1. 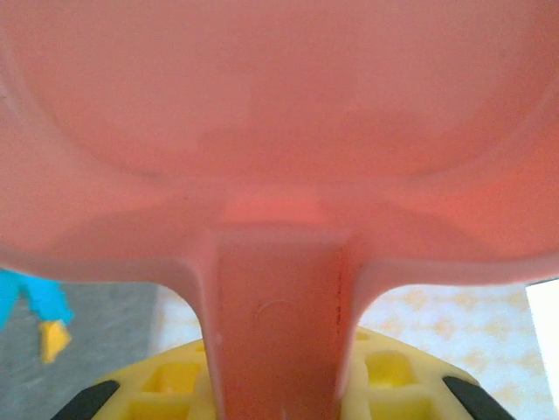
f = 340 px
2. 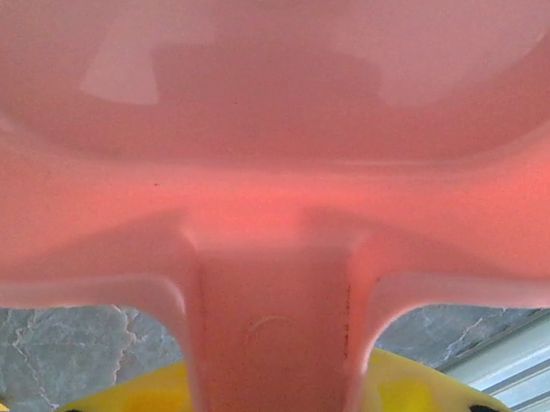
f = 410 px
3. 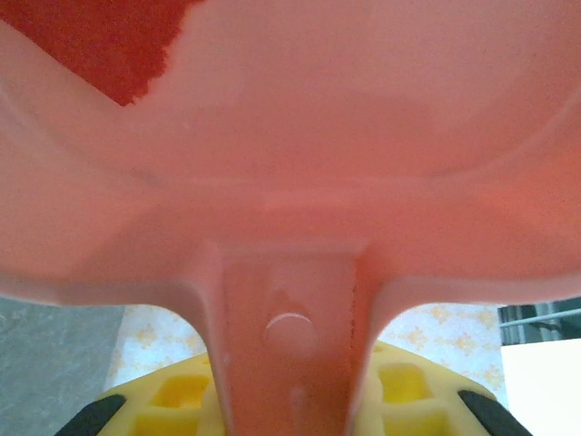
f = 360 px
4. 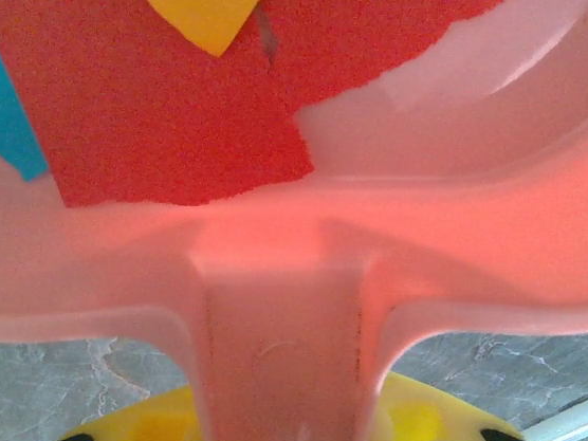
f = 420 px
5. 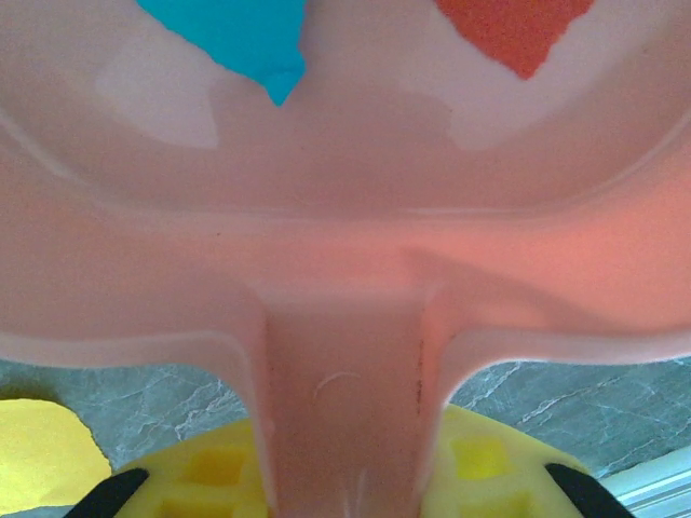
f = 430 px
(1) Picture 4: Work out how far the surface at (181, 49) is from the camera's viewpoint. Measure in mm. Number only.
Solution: 65
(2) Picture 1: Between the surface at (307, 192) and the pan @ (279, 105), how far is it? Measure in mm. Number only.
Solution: 21
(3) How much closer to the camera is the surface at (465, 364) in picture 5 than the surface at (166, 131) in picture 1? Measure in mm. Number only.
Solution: 23
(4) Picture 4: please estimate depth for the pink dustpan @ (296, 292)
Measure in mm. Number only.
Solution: 62
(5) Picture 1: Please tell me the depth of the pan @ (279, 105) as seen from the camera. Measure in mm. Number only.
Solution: 78
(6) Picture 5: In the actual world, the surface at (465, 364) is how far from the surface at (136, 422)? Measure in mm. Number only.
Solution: 113
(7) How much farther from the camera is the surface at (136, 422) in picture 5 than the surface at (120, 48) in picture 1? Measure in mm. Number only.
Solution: 53
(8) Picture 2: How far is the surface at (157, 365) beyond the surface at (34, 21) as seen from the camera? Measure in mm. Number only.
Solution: 89
